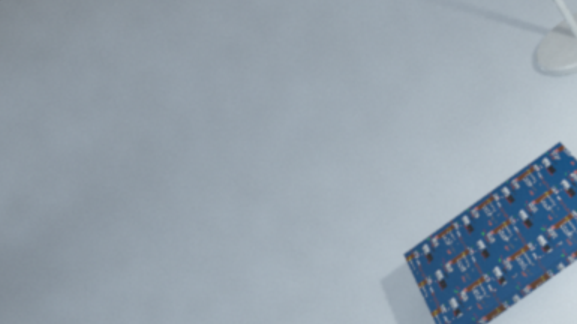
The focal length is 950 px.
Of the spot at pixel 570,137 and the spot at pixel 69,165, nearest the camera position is the spot at pixel 570,137.
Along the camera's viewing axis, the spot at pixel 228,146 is 175 centimetres out.
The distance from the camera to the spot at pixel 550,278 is 95 centimetres.
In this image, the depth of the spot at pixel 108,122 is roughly 231 centimetres.
